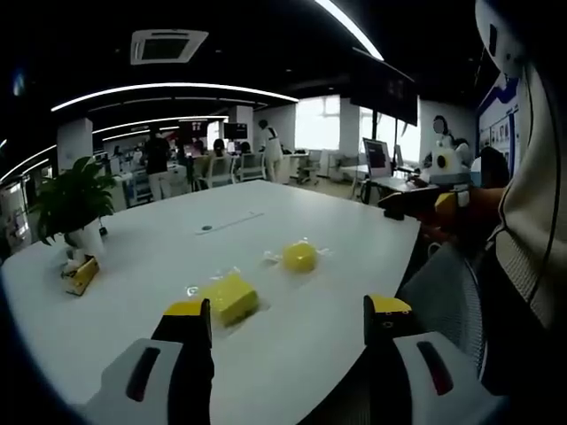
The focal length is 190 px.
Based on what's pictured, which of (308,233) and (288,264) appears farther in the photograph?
(308,233)

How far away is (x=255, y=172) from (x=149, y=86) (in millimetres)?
3058

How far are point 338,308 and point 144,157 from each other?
298.9 centimetres

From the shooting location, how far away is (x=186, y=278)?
0.374m

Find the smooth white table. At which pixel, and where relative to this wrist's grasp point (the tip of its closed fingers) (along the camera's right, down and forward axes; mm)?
(133, 239), offset (-556, 47, 383)

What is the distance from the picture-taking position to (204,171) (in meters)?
2.732

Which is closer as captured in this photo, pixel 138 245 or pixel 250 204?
pixel 138 245

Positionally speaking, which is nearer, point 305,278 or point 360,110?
point 305,278

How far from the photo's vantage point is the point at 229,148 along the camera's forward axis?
3.744m

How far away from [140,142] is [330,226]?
6.121 meters

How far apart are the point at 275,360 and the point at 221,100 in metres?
6.482

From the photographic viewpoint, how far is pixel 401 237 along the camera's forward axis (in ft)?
1.860

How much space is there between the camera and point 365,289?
354 mm

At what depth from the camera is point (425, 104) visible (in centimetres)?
301.7

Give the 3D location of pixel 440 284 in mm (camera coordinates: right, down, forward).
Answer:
(250, 118, 212)

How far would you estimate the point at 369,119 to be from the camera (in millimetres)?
4188

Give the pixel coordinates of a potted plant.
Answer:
(73, 205)

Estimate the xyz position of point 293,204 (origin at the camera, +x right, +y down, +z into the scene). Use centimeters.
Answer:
(3.1, -3.6, 88.4)

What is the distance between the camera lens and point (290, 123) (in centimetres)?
567.6

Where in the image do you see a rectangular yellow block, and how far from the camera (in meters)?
(231,297), 0.284 meters
